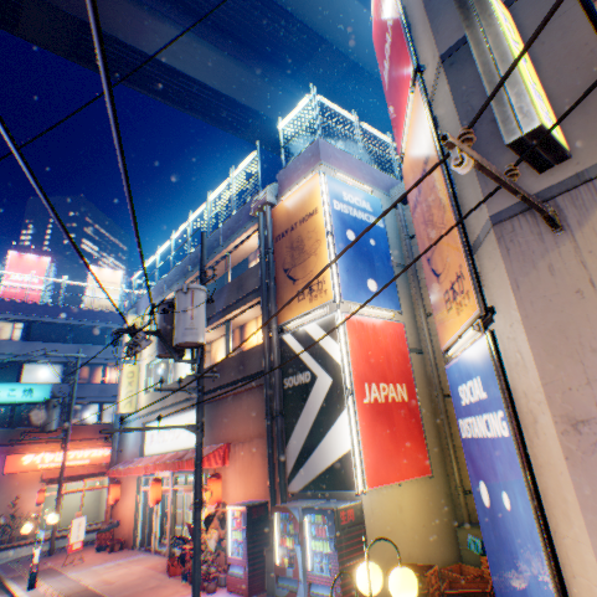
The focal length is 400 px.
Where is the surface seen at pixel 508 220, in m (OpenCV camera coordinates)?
(2.65, -0.99, 4.70)

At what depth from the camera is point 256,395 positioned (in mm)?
14086

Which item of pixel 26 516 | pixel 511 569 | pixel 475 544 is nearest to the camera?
pixel 511 569

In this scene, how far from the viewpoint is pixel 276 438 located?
12351 mm

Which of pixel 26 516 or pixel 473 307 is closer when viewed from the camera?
pixel 473 307

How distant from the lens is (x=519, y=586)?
17.0 ft

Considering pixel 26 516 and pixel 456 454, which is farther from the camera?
pixel 26 516

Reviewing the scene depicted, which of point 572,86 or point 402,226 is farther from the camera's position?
point 402,226

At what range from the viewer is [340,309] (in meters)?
11.0

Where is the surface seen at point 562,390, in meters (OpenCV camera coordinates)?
(2.80, 0.96, 4.03)

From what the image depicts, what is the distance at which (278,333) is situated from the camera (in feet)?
42.9

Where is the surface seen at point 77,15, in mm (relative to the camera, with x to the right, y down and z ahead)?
(-10955, -14210, 19944)

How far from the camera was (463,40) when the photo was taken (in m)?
5.59

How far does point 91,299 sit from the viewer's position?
3684 centimetres

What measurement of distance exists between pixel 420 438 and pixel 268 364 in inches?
196

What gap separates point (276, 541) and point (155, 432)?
12061 millimetres

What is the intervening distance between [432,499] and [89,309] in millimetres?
31994

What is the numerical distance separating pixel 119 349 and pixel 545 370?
3573cm

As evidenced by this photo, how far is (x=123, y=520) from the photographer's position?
69.9 ft

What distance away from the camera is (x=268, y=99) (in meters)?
25.3

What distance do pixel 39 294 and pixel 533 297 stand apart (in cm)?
3832

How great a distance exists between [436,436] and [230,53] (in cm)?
2248

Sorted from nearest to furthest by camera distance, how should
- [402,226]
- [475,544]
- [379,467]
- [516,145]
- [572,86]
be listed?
[516,145] → [572,86] → [475,544] → [379,467] → [402,226]
